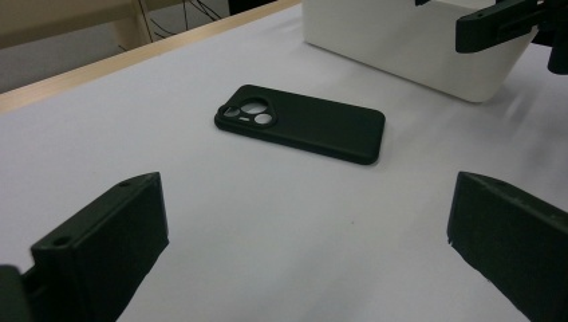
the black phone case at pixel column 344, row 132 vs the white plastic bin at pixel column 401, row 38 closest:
the black phone case
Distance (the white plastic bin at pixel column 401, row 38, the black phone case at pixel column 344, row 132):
6 inches
